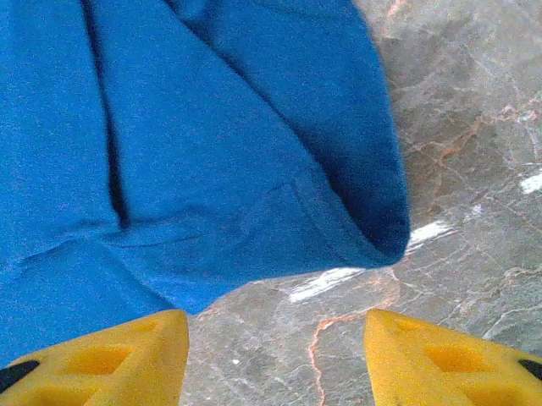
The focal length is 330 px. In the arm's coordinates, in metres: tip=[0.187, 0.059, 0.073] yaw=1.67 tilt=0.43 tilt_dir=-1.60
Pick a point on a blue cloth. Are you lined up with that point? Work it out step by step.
Blue cloth: at (198, 148)
Where the gripper would land: (321, 250)
Error right in the image ≈ -0.061 m
Error up in the image ≈ 0.032 m
Image right, in the arm's axes = (cos(yaw), sin(yaw)) = (cos(1.67), sin(1.67)) = (-0.099, 0.995)
Image up, in the arm's axes = (-sin(yaw), cos(yaw)) = (-0.995, -0.099)
Move = error right * image right + error up * image up = -0.061 * (-0.099, 0.995) + 0.032 * (-0.995, -0.099) = (-0.026, -0.064) m
Target = tip + move = (0.187, 0.059) + (-0.026, -0.064) = (0.161, -0.005) m
Distance to move = sqrt((-0.026)^2 + (-0.064)^2) = 0.069 m
Lined up (within 0.02 m)? 0.069 >= 0.02, so no
